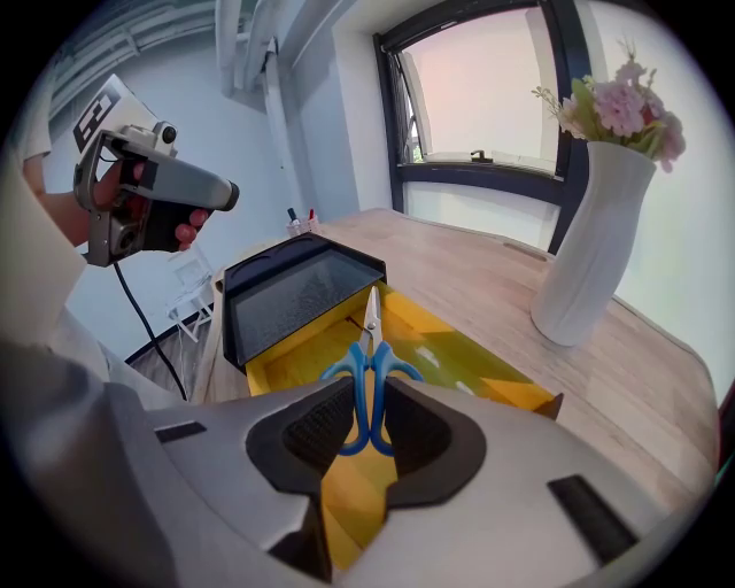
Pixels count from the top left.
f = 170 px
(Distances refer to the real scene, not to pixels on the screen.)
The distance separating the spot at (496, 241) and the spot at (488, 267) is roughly 159 mm.
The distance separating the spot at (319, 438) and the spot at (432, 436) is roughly 54 mm.
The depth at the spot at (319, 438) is 70 mm.
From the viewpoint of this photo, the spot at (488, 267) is 319 mm away.
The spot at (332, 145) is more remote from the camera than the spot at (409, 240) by 405 mm.
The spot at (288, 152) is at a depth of 1050 mm.
